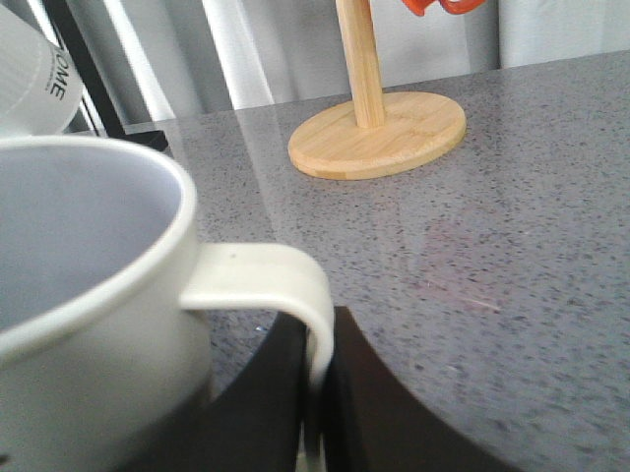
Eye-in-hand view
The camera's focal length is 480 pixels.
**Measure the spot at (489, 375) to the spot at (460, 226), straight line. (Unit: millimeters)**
95

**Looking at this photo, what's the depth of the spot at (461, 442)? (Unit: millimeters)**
63

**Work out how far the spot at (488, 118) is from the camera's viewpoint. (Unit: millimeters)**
356

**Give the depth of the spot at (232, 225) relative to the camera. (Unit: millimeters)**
306

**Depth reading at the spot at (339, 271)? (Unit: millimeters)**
242

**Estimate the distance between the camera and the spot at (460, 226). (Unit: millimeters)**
252

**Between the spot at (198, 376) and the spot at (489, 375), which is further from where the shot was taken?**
spot at (489, 375)

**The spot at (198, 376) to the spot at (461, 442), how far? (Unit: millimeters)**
51

